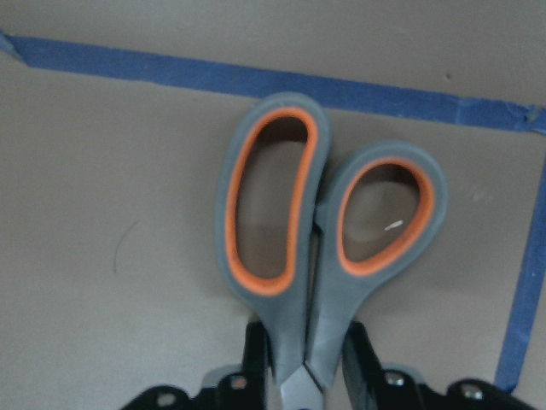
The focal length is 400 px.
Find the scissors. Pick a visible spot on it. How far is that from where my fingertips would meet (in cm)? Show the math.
Where the fingertips would meet: pixel (303, 348), depth ≈ 16.0 cm
Scissors: pixel (305, 335), depth ≈ 14.4 cm
Ahead = object depth - fingertip depth = 14.4 - 16.0 = -1.6 cm
Right of the fingertips ≈ 0.0 cm
Down from the fingertips ≈ -1.0 cm
Straight-line distance = sqrt(ahead^2 + right^2 + down^2) = sqrt((-1.6)^2 + 0.0^2 + (-1.0)^2) = 1.9 cm
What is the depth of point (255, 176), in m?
0.142
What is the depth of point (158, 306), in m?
0.150
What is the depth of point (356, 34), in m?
0.135
